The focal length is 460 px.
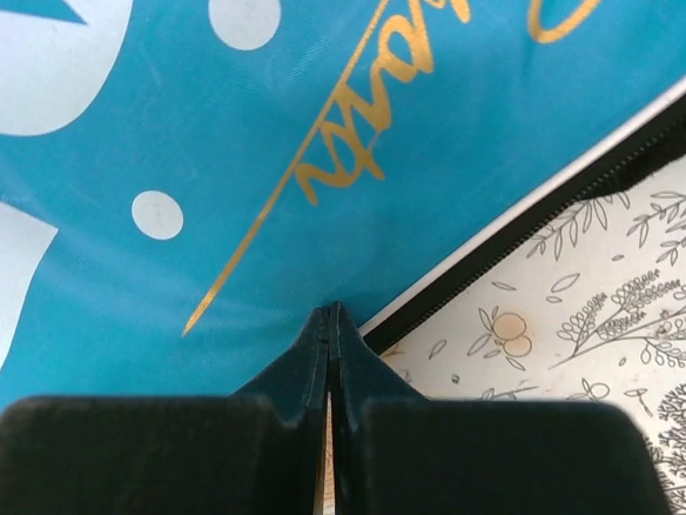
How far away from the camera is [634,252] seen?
0.14 m

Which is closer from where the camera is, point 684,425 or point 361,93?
point 361,93

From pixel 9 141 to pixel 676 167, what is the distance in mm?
196

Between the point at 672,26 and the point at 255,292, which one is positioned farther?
the point at 255,292

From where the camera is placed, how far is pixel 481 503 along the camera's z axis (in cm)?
3.0

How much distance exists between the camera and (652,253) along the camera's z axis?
0.445ft

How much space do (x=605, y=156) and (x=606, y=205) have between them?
0.01 meters

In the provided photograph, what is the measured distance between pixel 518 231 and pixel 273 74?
0.08m

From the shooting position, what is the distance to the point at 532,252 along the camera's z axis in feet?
0.46

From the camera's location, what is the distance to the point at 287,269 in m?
0.15

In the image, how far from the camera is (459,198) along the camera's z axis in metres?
0.14

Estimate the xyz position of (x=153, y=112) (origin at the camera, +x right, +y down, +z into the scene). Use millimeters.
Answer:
(-56, -43, 134)

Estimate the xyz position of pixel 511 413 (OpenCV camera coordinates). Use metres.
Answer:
(0.012, 0.011, 0.034)

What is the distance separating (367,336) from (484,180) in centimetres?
6.2

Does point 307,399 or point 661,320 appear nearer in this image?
point 307,399

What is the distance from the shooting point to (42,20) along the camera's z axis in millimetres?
127

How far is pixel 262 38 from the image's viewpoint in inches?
4.91

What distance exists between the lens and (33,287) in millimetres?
156

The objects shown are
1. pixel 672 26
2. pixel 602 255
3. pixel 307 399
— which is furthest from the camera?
pixel 602 255

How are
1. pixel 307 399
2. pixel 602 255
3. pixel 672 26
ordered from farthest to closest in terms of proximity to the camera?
pixel 602 255
pixel 672 26
pixel 307 399

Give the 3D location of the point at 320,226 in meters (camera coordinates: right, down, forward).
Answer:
(-0.007, -0.009, 0.142)

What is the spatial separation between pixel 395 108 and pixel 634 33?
6.2 cm
